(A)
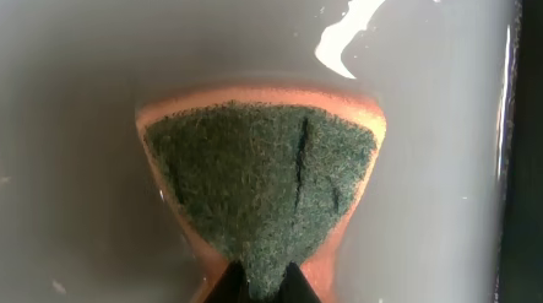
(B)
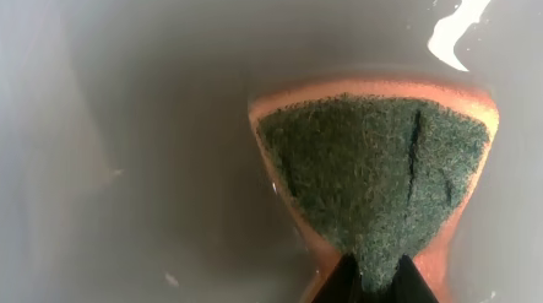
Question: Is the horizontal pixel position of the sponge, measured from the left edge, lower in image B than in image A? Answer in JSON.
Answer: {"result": "no"}

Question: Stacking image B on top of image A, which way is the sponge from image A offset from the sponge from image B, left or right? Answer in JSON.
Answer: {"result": "left"}

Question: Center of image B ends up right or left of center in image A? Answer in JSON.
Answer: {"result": "left"}

